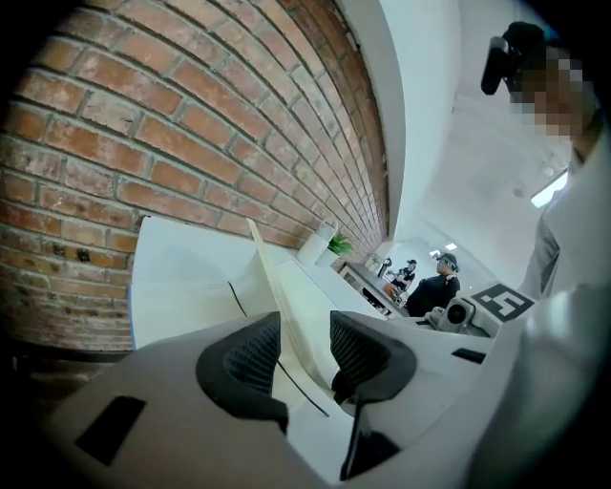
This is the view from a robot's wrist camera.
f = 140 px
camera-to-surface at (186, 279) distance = 18 centimetres.
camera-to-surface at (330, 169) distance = 51 centimetres.
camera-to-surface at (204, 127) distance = 20 centimetres.
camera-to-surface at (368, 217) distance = 113 centimetres.
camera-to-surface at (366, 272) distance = 177 centimetres.
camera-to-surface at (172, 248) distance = 20 centimetres.
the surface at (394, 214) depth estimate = 134 centimetres.
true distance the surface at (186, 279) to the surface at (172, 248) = 8 centimetres.
